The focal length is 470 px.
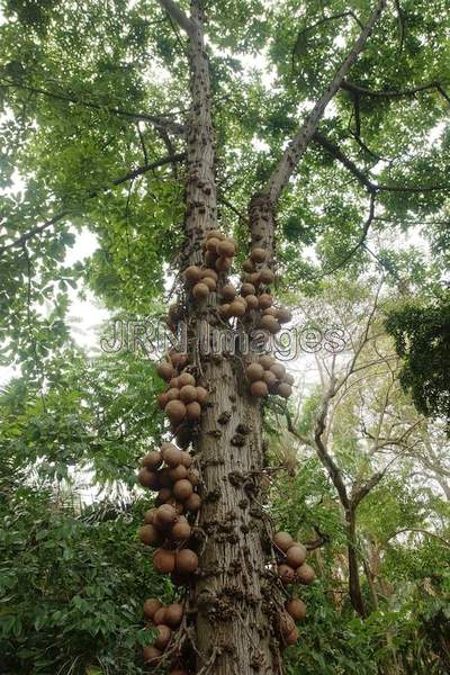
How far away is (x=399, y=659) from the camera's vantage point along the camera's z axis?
5582 millimetres

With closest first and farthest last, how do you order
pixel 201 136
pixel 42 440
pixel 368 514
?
pixel 42 440 → pixel 201 136 → pixel 368 514

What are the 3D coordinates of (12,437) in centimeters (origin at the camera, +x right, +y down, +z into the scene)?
(-153, 72, 336)

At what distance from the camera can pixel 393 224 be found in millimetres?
6254

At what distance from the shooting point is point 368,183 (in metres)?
4.71

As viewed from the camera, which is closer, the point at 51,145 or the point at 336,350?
the point at 51,145

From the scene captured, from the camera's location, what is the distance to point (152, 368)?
4820 millimetres

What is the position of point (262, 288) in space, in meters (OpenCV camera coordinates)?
(0.22, -0.28, 2.68)

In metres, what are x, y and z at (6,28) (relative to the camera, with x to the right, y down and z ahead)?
(-2.36, -3.33, 5.04)

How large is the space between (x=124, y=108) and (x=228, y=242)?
3002mm

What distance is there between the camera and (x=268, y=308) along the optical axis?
102 inches

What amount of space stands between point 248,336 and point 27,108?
4331mm

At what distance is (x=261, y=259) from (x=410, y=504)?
955 centimetres

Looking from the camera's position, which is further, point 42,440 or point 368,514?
point 368,514

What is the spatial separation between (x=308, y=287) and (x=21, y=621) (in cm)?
590

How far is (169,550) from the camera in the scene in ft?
5.60

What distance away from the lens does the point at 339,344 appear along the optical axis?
10.8 metres

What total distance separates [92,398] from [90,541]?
151 centimetres

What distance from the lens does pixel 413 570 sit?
911 cm

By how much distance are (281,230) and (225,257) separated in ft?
14.8

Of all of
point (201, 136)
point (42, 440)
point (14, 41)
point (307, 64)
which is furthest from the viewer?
point (307, 64)

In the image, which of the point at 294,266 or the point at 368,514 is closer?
the point at 294,266

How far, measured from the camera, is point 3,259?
3.87m
